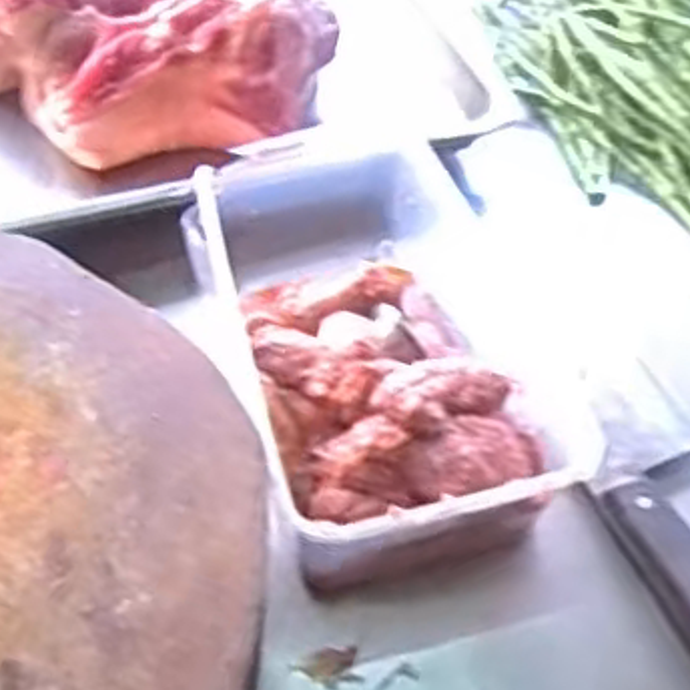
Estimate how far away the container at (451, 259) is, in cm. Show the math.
Opposite edges: (305, 143), (472, 555)
True span ≈ 23.6 cm
Span in pixels = sqrt((472 - 305)^2 + (555 - 143)^2) = 445 px
Focal length ≈ 1160 px
Depth = focal length * true span / span in pixels = 1160 * 23.6 / 445 = 61.5 cm
